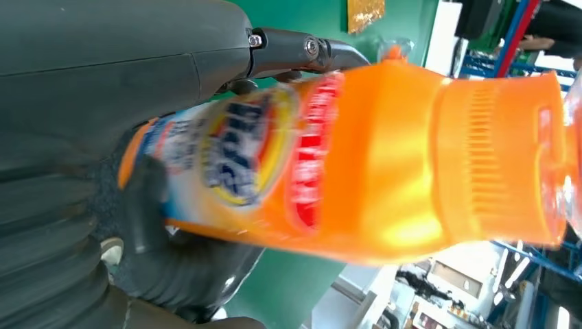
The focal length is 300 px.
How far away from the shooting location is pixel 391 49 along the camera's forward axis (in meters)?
0.559

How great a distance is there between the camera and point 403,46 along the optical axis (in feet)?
1.835
